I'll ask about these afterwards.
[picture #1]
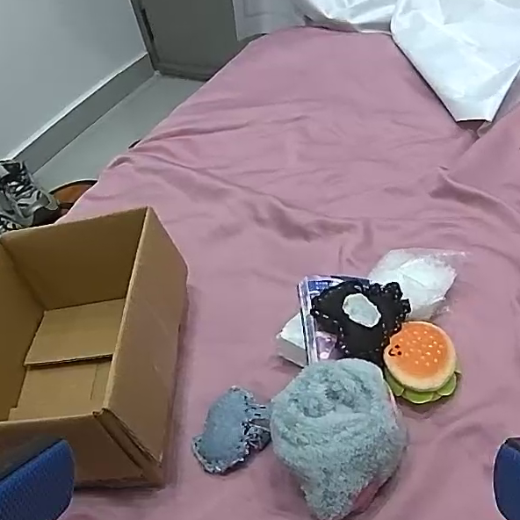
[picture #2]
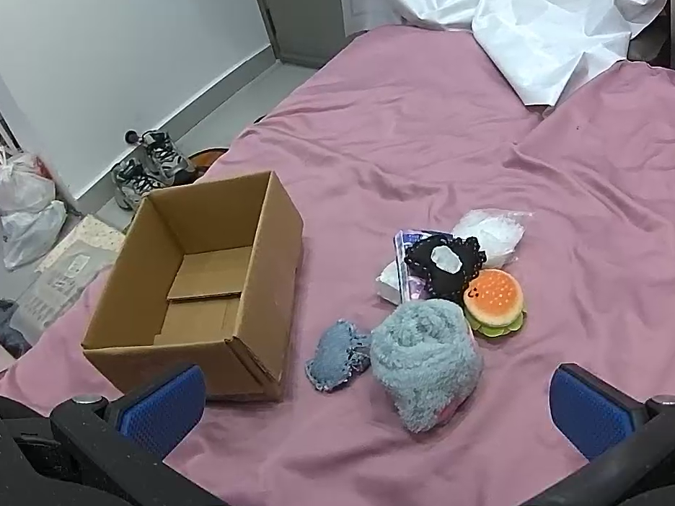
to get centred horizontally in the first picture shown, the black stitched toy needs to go left.
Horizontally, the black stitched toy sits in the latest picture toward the right.
